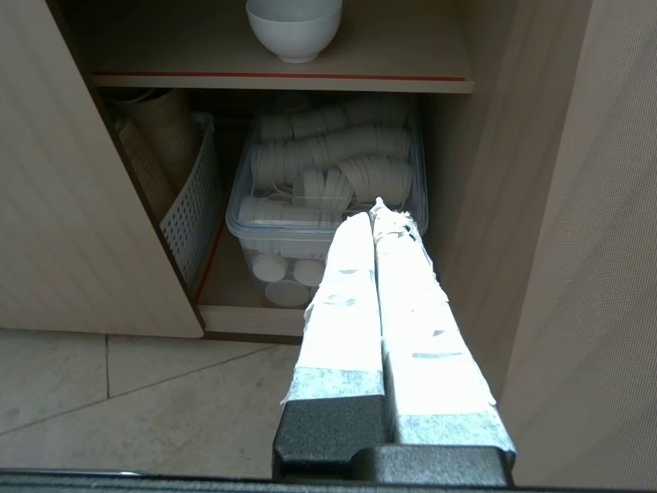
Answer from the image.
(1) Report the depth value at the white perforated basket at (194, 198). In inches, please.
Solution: 32 inches
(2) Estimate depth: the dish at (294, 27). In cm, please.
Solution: 51 centimeters
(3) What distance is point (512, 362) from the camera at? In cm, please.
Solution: 42 centimeters
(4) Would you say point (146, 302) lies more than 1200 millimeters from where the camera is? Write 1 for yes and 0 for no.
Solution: 0
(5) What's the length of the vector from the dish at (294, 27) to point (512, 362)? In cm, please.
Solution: 43 centimeters
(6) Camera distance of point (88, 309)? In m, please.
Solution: 0.78 meters
